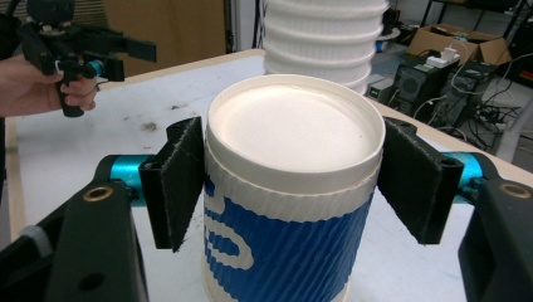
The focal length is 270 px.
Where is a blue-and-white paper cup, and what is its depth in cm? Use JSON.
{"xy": [294, 135], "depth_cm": 9.0}
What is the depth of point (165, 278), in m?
0.242
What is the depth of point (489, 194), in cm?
6.5
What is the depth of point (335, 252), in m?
0.090
